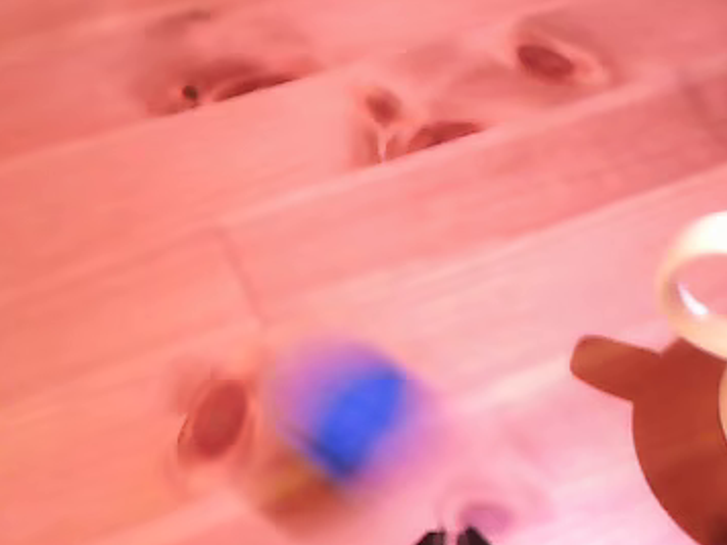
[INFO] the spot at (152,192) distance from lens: 32.1 cm
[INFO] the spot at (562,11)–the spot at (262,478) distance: 22.5 cm
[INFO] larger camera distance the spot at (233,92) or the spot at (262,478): the spot at (233,92)
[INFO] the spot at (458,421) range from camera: 28.0 cm
